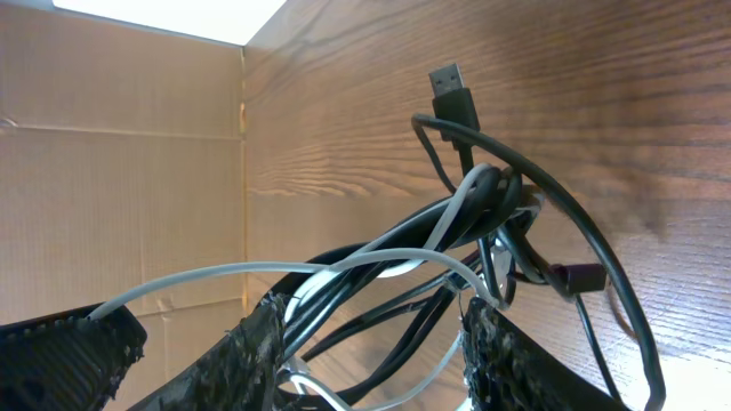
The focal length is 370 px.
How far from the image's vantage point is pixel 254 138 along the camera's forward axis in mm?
814

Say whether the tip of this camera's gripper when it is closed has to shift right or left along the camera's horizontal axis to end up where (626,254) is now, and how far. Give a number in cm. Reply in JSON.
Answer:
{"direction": "right", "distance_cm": 16.8}

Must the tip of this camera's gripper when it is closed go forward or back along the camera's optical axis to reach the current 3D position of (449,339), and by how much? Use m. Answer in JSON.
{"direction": "back", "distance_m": 0.021}

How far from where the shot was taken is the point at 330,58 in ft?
1.741

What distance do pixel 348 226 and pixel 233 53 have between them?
58.0 centimetres

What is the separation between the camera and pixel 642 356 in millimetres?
214

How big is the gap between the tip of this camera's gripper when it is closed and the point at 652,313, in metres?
0.221

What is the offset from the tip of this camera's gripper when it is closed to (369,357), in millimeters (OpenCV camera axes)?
(10, 164, 381)

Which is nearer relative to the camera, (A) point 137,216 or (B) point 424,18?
(B) point 424,18

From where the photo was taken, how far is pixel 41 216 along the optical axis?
26.30 inches

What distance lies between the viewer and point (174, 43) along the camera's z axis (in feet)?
2.543

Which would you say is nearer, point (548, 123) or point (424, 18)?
point (548, 123)

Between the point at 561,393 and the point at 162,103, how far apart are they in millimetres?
872

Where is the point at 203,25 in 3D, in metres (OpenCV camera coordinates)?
(-0.324, -0.365, 0.754)

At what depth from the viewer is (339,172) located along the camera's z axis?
0.520 metres

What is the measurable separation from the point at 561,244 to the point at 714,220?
8.5cm

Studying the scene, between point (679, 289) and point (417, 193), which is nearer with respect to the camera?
point (679, 289)

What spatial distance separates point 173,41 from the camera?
2.538ft

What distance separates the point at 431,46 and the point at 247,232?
0.648 m

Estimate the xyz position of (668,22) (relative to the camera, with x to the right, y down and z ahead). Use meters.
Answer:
(0.177, -0.105, 0.213)

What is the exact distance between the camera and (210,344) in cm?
84.9

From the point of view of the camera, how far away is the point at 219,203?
0.844m

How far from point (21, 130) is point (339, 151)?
23.22 inches

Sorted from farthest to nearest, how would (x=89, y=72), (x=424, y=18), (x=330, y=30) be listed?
1. (x=89, y=72)
2. (x=330, y=30)
3. (x=424, y=18)

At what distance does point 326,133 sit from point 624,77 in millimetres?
387

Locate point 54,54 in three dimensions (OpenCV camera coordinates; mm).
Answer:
(-561, -273, 669)

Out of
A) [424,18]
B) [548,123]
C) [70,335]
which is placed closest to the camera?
[70,335]
